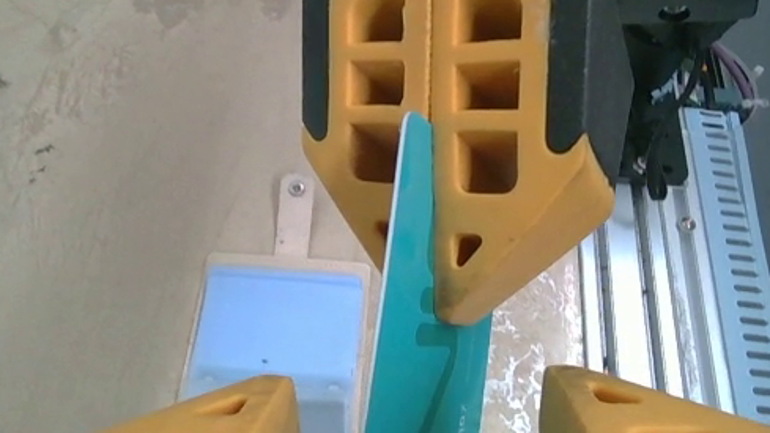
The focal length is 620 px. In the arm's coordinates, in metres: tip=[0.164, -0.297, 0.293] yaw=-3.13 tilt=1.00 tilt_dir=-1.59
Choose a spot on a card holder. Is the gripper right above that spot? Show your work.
Card holder: pixel (273, 333)
Spot straight below the gripper: (413, 394)
Offset right in the picture ~ -0.072 m
Offset up in the picture ~ 0.088 m
Picture right, in the arm's axes = (cos(yaw), sin(yaw)) = (cos(-3.13), sin(-3.13)) = (-1.000, -0.012)
Picture up, in the arm's axes = (-sin(yaw), cos(yaw)) = (0.012, -1.000)
Move = offset right * picture right + offset up * picture up = -0.072 * (-1.000, -0.012) + 0.088 * (0.012, -1.000) = (0.073, -0.087) m
New position = tip + move = (0.164, -0.297) + (0.073, -0.087) = (0.237, -0.384) m
Length of the move = sqrt(0.073**2 + (-0.087)**2) = 0.114 m
Lined up (within 0.02 m)? 0.114 >= 0.02, so no
